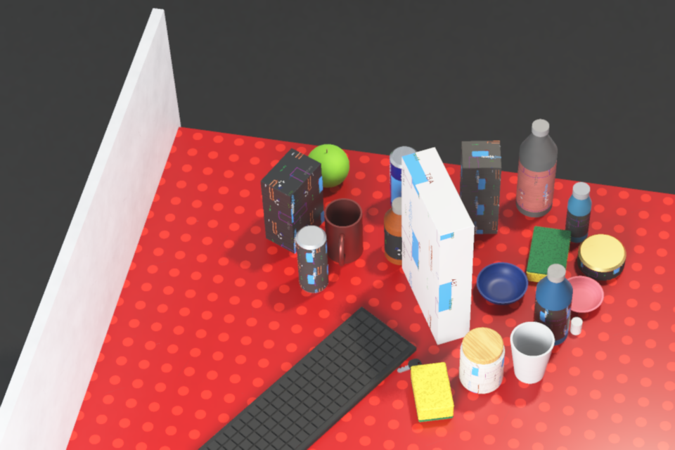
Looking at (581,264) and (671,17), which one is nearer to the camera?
(581,264)

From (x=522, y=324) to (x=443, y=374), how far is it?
159 millimetres

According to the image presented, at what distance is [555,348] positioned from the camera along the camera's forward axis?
124.02 inches

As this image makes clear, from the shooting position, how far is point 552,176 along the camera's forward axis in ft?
10.703

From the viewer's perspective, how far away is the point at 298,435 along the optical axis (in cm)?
303.5

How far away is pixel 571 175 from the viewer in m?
4.280

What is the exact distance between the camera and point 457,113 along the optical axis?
441.4 cm

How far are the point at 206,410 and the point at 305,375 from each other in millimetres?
179

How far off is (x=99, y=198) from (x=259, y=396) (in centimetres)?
43.0

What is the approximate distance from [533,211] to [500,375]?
0.379 metres

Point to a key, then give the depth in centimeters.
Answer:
[410,364], 313.4 centimeters

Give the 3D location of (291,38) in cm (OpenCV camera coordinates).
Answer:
(-11.6, -47.1, 459.1)

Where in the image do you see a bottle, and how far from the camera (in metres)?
[554,302], 3.058 metres

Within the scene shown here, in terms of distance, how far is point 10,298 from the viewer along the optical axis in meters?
4.103

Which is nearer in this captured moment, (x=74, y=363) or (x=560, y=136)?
(x=74, y=363)

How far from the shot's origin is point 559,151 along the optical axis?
432.8cm

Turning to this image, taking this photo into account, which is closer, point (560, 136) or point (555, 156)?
point (555, 156)

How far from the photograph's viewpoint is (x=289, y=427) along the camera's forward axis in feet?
10.004

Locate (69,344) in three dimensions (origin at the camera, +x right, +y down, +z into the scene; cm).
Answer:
(-44.0, 19.7, 298.9)
